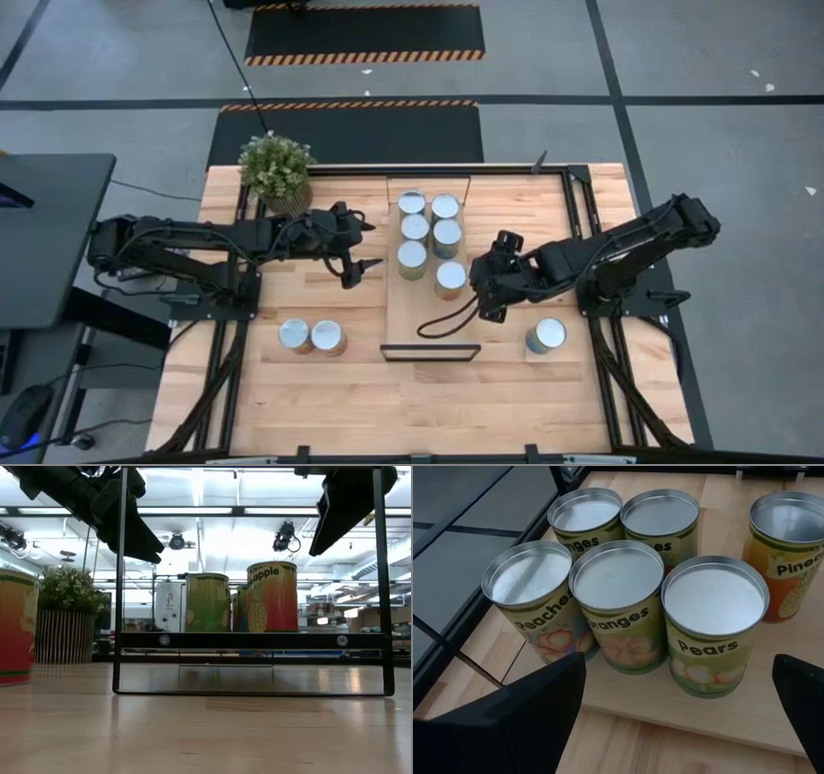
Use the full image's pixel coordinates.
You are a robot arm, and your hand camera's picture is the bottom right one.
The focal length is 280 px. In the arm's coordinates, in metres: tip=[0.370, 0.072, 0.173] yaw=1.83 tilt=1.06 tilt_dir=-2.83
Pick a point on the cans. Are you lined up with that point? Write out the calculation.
Cans: pixel (709, 648)
Going straight down, the gripper lands at: (688, 712)
Error right in the image: about 0.015 m
Error up in the image: about 0.045 m
Image right, in the arm's axes = (cos(yaw), sin(yaw)) = (cos(1.83), sin(1.83)) = (-0.256, 0.967)
Image up, in the arm's axes = (-sin(yaw), cos(yaw)) = (-0.967, -0.256)
Move = error right * image right + error up * image up = 0.015 * (-0.256, 0.967) + 0.045 * (-0.967, -0.256) = (-0.047, 0.003) m
Target = tip + move = (0.370, 0.072) + (-0.047, 0.003) = (0.323, 0.075) m
Distance to move = sqrt((-0.047)^2 + 0.003^2) = 0.047 m
Lined up (within 0.02 m)? 0.047 >= 0.02, so no
